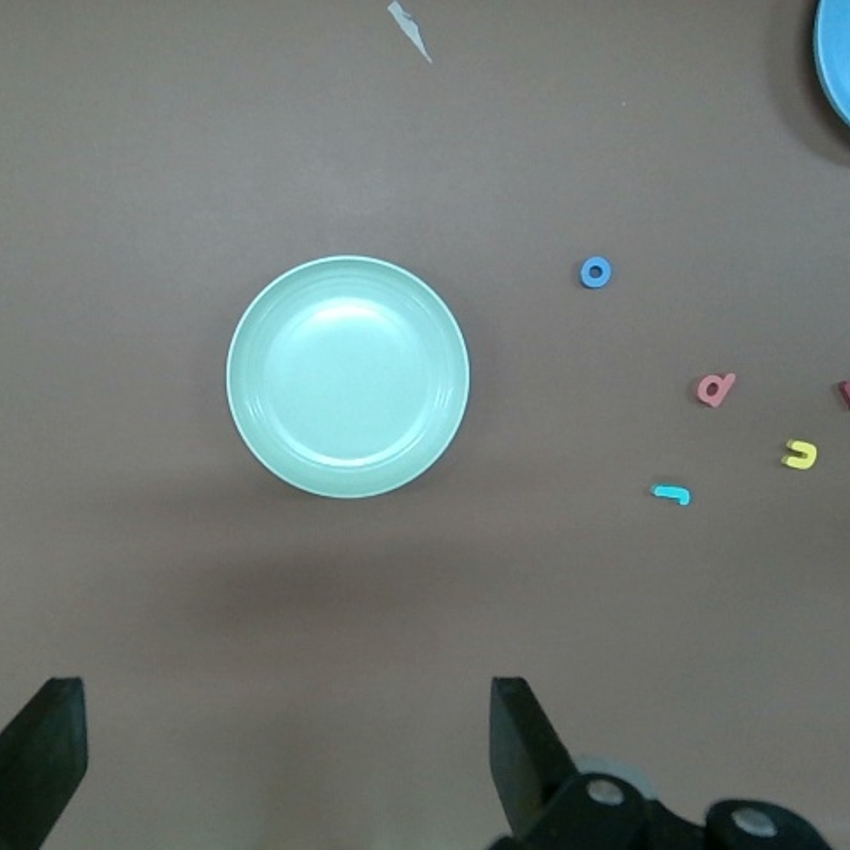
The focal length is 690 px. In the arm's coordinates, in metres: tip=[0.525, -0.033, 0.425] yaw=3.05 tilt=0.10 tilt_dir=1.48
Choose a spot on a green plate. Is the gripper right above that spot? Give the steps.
Green plate: pixel (349, 362)
Where the gripper would land: (320, 410)
Offset right in the picture ≈ 0.025 m
Offset up in the picture ≈ 0.040 m
Picture right, in the arm's axes = (cos(yaw), sin(yaw)) = (cos(3.05), sin(3.05)) = (-0.996, 0.091)
Picture up, in the arm's axes = (-sin(yaw), cos(yaw)) = (-0.091, -0.996)
Move = offset right * picture right + offset up * picture up = 0.025 * (-0.996, 0.091) + 0.040 * (-0.091, -0.996) = (-0.029, -0.038) m
Target = tip + move = (0.525, -0.033) + (-0.029, -0.038) = (0.496, -0.071) m
Length of the move = sqrt((-0.029)^2 + (-0.038)^2) = 0.048 m
Lined up (within 0.02 m)? 0.048 >= 0.02, so no
